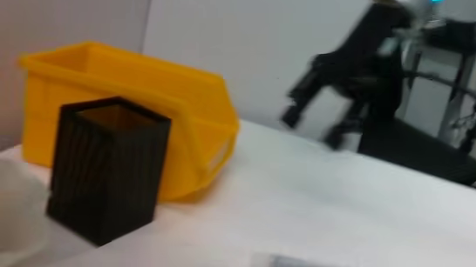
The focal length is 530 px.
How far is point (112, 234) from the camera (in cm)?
47.7
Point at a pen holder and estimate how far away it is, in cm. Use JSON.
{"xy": [111, 139], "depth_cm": 44.7}
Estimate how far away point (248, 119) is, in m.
0.936
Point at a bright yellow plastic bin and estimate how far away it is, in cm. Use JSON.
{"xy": [204, 156], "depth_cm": 54.8}
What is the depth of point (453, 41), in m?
2.451
